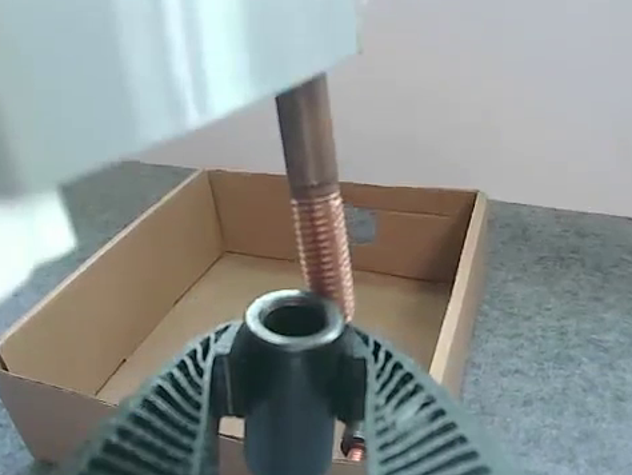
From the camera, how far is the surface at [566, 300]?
Estimated at 13.8 inches.

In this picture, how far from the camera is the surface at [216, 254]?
Around 16.4 inches.

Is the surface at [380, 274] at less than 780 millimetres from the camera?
Yep.

